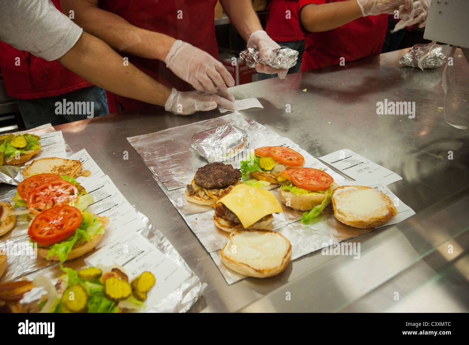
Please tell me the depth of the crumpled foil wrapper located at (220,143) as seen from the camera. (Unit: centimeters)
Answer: 79.4 cm
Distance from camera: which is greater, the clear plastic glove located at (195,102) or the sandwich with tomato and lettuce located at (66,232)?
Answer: the clear plastic glove
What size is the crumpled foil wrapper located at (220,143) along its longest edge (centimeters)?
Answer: 10.9 cm
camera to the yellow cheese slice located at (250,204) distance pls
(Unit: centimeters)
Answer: 58.8 cm
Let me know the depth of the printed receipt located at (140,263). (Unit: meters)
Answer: 0.529 m
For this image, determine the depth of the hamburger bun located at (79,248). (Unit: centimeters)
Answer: 54.2 cm
